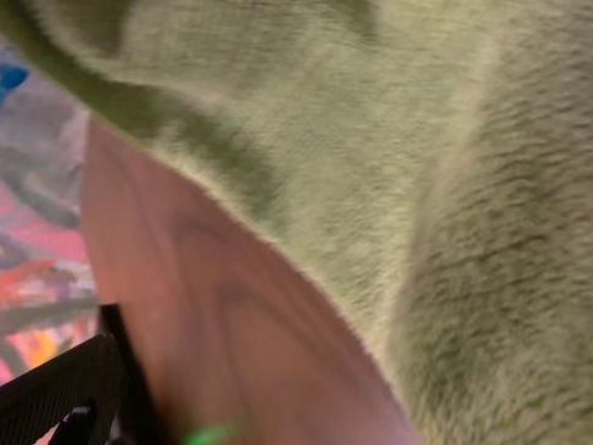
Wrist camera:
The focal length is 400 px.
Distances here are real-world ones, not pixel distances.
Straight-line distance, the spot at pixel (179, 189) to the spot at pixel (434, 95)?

22.4 cm.

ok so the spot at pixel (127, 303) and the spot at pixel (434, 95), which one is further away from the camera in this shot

The spot at pixel (127, 303).

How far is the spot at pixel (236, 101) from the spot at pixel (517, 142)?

10.0 cm.

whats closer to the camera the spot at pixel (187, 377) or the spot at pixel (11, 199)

The spot at pixel (187, 377).

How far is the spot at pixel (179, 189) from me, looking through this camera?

30.0 cm.

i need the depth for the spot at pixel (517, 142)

8.4 cm.

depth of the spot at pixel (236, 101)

15.0 cm.

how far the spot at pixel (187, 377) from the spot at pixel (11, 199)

88.4 cm.

